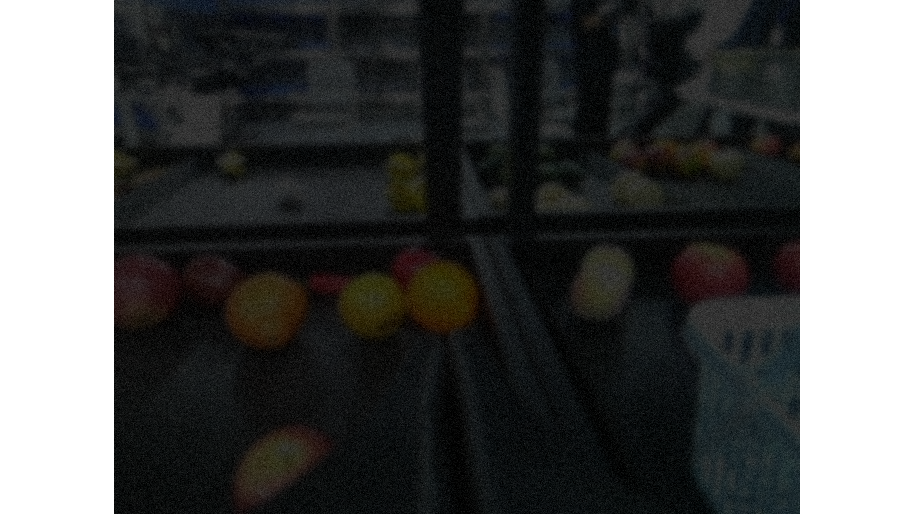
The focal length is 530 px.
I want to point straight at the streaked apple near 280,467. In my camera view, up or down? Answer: down
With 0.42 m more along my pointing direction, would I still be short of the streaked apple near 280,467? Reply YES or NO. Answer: NO
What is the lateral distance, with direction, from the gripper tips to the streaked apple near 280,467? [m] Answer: 0.115 to the left
